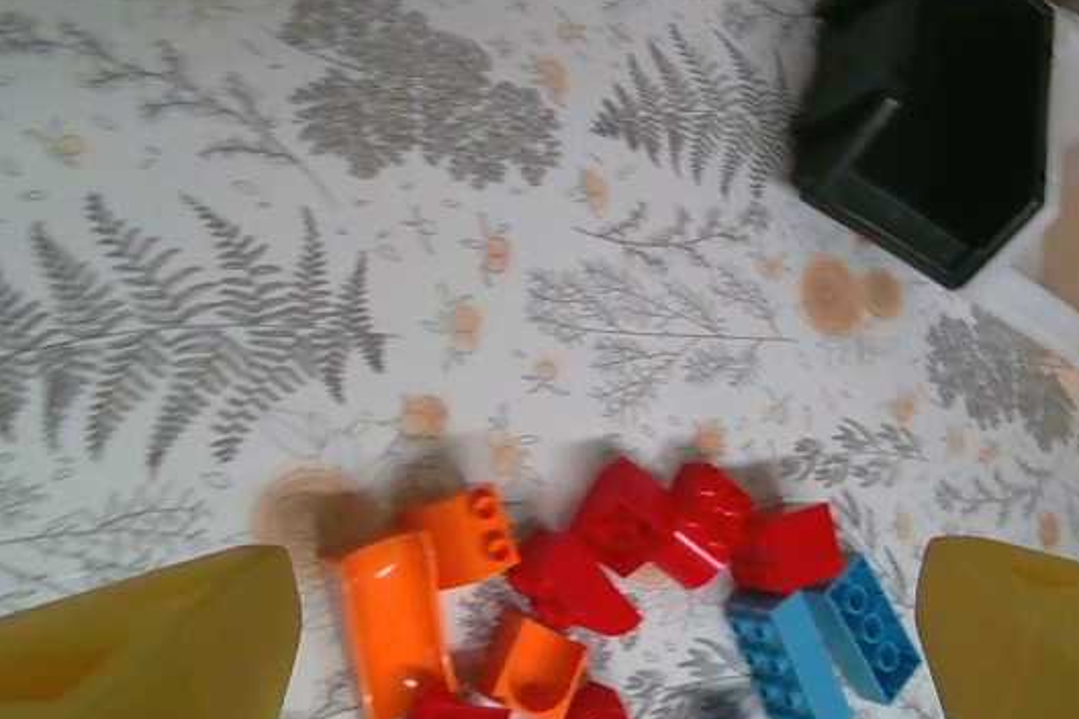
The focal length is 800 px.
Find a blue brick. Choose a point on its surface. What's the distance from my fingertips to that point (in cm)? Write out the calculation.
Where the fingertips would meet: pixel (608, 576), depth ≈ 9.4 cm
Blue brick: pixel (875, 652), depth ≈ 37.3 cm
Ahead = object depth − fingertip depth = 37.3 − 9.4 = 27.9 cm
Right of the fingertips ≈ 13.1 cm
Down from the fingertips ≈ 13.9 cm
Total distance = √(ahead² + right² + down²) = √(27.9² + 13.1² + 13.9²) = 33.8 cm
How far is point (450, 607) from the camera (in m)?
0.31
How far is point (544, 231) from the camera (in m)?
0.36
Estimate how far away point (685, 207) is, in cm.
40.7
